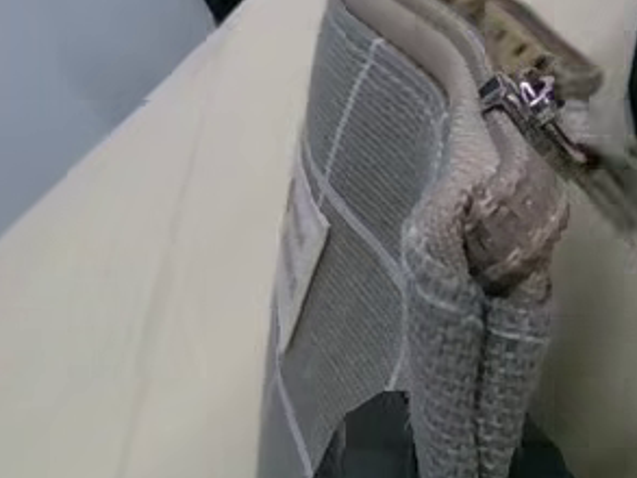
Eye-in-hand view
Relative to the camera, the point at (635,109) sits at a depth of fifteen centimetres.
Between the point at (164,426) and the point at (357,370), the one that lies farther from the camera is the point at (164,426).
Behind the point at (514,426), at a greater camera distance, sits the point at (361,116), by eight centimetres.
